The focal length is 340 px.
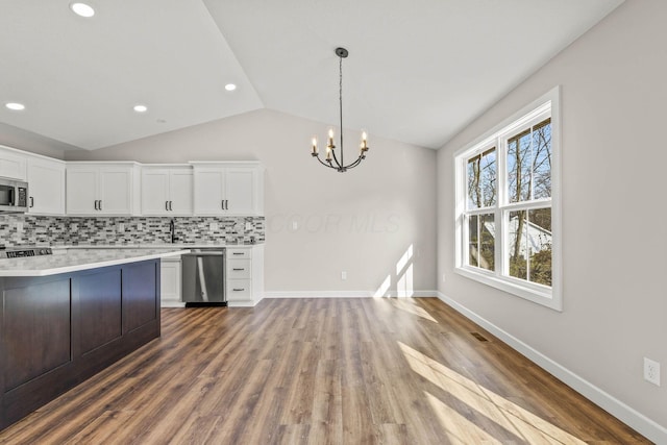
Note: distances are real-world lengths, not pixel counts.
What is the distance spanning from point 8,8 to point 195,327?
3331 millimetres

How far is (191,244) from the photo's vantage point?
527 centimetres

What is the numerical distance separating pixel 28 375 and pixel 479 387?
2.93 meters

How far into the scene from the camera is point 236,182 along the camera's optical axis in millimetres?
5223

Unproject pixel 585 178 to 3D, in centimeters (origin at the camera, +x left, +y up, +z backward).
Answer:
(-170, 30, -227)

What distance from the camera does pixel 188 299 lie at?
4957mm

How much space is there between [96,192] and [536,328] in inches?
238

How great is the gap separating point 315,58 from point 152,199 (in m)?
3.46

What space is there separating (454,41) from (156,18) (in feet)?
8.50

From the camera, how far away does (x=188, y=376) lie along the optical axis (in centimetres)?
259

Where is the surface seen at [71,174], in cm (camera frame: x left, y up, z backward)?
(405, 74, -520)

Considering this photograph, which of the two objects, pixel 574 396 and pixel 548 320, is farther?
pixel 548 320

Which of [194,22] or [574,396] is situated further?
[194,22]

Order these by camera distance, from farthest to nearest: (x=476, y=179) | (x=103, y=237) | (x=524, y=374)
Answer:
1. (x=103, y=237)
2. (x=476, y=179)
3. (x=524, y=374)

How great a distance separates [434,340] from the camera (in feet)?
11.2

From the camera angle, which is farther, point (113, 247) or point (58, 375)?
point (113, 247)

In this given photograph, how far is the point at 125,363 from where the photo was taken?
284 cm

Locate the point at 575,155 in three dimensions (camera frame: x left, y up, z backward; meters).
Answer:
(-1.70, 0.47, -2.37)

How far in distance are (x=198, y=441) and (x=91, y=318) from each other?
4.72 feet

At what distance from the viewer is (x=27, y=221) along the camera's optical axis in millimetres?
4992

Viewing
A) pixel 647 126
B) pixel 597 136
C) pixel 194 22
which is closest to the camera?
pixel 647 126

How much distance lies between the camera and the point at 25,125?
4.49 metres

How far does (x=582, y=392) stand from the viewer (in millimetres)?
2270
